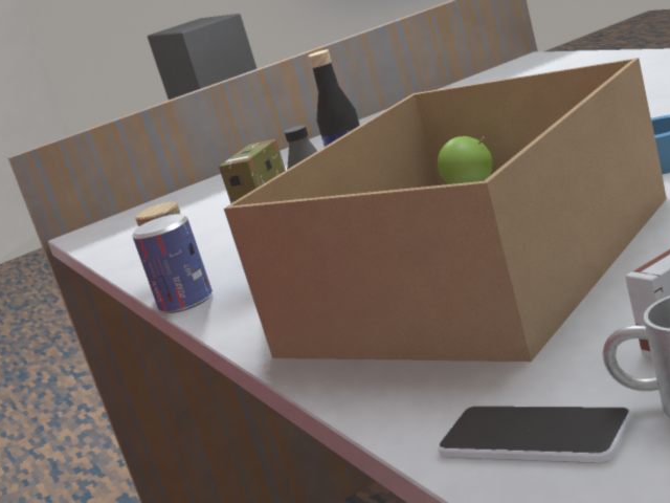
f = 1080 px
How far away does the can at [172, 263] sit from the point where this was shot? Answer in centimeters. Format: JSON
Answer: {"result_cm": 134}
At what distance from the camera does the phone at [537, 433] appear? Answer in centimeters. Format: JSON
Answer: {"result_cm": 82}
I need to know which of the spot at [292, 131] and the spot at [621, 418] is farther from the camera. Format: JSON
Answer: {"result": "spot at [292, 131]"}
For the spot at [94, 377] and the spot at [336, 301], which is farther from the camera? Format: JSON
Answer: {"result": "spot at [94, 377]"}
Quick one: depth of the spot at [643, 154]? Answer in centimeters. Format: JSON
Answer: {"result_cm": 120}
What's the distance to the spot at [588, 217] from the camera position? Answer in centimeters. Format: JSON
Answer: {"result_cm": 107}
Guess how far the spot at [291, 341] is from the lens. Answer in centimeters. Format: JSON
Answer: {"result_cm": 111}
